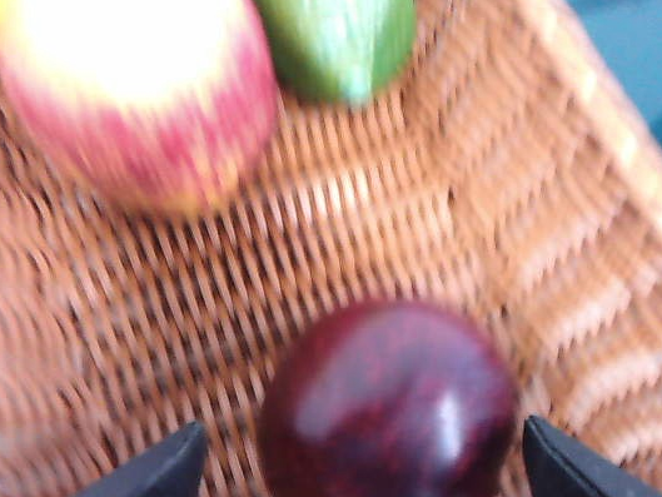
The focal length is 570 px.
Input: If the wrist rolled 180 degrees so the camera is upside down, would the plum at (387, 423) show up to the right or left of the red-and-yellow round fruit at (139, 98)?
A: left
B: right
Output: A: left
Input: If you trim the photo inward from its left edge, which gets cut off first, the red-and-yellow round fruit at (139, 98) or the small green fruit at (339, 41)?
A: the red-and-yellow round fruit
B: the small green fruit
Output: A: the red-and-yellow round fruit
